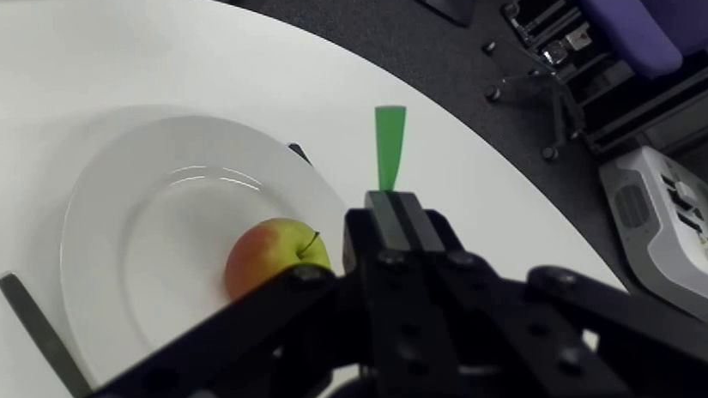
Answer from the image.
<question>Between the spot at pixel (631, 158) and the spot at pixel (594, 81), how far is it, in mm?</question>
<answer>458 mm</answer>
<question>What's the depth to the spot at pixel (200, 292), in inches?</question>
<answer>15.3 in</answer>
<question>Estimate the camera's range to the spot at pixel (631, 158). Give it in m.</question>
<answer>2.753 m</answer>
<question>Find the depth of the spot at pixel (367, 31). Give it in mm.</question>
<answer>2215 mm</answer>
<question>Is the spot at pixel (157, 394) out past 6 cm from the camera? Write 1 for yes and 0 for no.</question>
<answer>1</answer>
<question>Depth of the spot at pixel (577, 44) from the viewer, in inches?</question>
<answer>110.8 in</answer>
